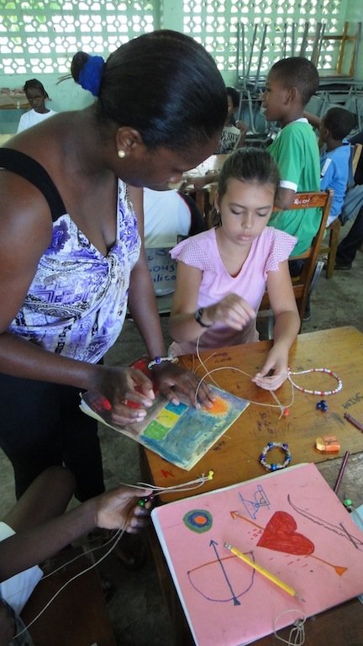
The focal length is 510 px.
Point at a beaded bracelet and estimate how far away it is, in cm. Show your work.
Pixel: (317, 391)
Endpoints: (287, 378), (342, 383)
Apparent size = √((342 - 287)² + (383 - 378)²) = 55 px
Real size ≈ 11.3 cm
Distance = focal length × real size / apparent size = 510 × 11.3 / 55 = 104.8 cm
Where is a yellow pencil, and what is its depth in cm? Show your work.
Pixel: (261, 570)
Endpoints: (224, 543), (302, 600)
Apparent size = √((302 - 224)² + (600 - 543)²) = 97 px
Real size ≈ 13.9 cm
Distance = focal length × real size / apparent size = 510 × 13.9 / 97 = 73.1 cm
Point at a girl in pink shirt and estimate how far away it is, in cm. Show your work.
Pixel: (237, 269)
Endpoints: (247, 148), (254, 380)
Apparent size = √((254 - 247)² + (380 - 148)²) = 232 px
Real size ≈ 61.4 cm
Distance = focal length × real size / apparent size = 510 × 61.4 / 232 = 135.0 cm
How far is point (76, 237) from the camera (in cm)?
89.4
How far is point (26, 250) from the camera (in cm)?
81.3
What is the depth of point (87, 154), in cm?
86.5
